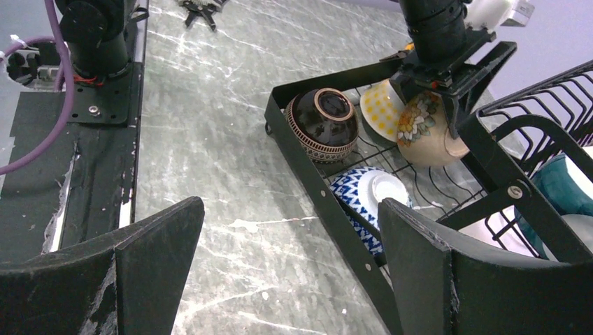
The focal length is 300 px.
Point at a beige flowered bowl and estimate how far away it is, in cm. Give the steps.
Location: (426, 144)
Opposite edges: (409, 103), (442, 166)
Span in pixels = sqrt((442 - 409)**2 + (166 - 103)**2) = 71 px
Actual span ~ 9.9 cm
Depth = focal length * actual span / span in pixels = 300 * 9.9 / 71 = 41.8 cm
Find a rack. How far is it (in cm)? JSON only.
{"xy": [460, 192], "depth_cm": 49.7}
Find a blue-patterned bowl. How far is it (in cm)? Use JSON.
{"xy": [365, 184], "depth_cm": 36.0}
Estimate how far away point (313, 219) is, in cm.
39.8
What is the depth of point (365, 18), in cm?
68.4
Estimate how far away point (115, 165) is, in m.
0.35
